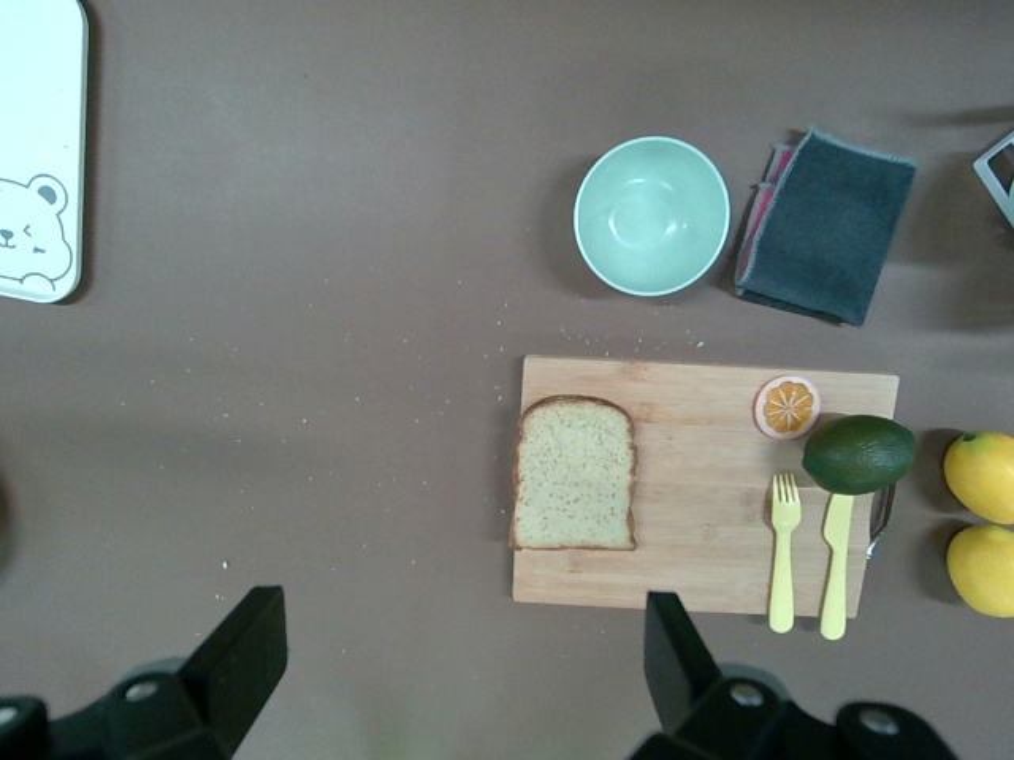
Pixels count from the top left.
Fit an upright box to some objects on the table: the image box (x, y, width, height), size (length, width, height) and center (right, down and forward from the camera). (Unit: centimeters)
dark teal folded cloth: [735, 131, 181, 195]; [14.1, 11.6, 2.0]; [26.1, -12.6, 50.9] cm
mint green bowl: [574, 136, 156, 160]; [11.8, 11.5, 5.0]; [11.4, -13.1, 49.9] cm

